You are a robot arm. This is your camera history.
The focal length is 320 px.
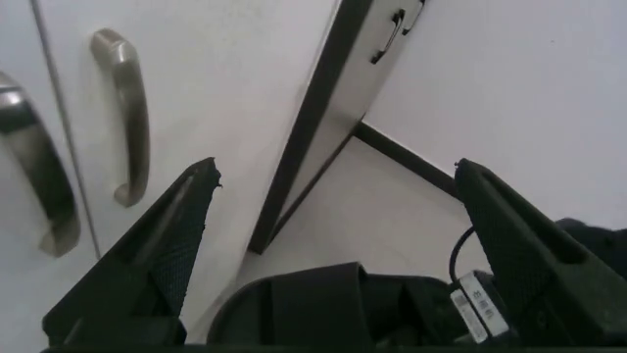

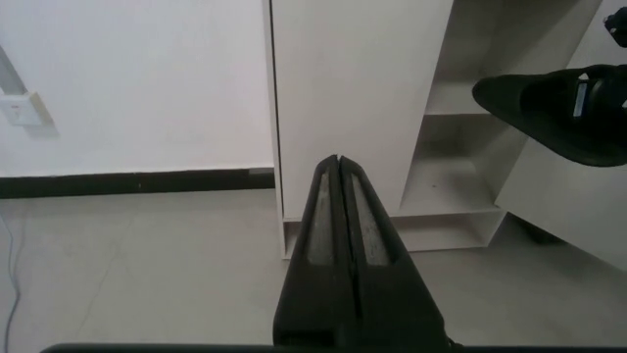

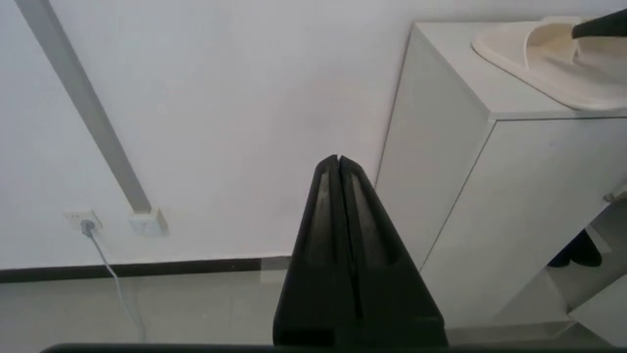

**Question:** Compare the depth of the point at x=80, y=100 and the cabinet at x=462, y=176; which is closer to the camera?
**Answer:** The cabinet at x=462, y=176.

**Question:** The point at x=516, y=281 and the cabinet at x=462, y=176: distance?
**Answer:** 0.31 meters.

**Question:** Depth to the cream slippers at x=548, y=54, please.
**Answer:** 0.29 meters.

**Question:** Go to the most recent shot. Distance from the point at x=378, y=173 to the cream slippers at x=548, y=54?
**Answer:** 0.34 meters.

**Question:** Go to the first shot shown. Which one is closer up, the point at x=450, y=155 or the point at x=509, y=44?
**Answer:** The point at x=509, y=44.

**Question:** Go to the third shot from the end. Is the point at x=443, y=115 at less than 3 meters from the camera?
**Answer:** Yes.

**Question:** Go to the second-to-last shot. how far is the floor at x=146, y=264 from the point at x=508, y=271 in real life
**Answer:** 0.70 meters.

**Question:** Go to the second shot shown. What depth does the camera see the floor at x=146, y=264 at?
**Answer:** 0.60 meters.

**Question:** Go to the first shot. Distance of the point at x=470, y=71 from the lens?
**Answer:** 1.26 meters.

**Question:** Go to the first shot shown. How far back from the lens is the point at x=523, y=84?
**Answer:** 1.22 meters.

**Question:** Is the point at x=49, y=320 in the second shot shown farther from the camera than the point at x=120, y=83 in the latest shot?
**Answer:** Yes.

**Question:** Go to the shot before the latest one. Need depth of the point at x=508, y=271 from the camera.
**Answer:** 0.62 meters.

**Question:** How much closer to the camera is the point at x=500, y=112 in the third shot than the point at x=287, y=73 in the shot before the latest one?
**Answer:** 0.12 meters.

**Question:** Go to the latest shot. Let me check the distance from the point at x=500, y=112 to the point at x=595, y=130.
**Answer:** 0.10 meters.

